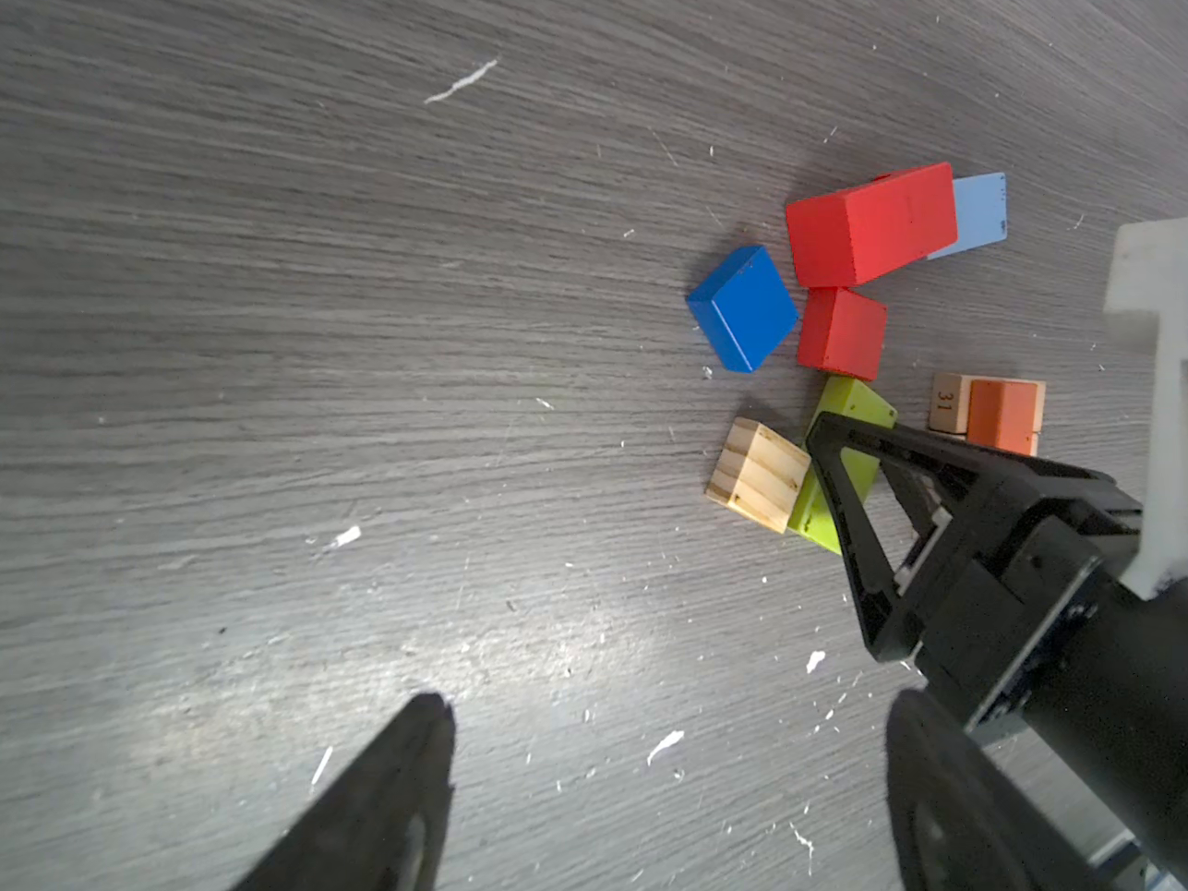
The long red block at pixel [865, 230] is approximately 3.0cm in width.
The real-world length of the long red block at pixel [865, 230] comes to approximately 6.5cm.
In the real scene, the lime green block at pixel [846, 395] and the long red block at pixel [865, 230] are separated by 5.8cm, point to point.
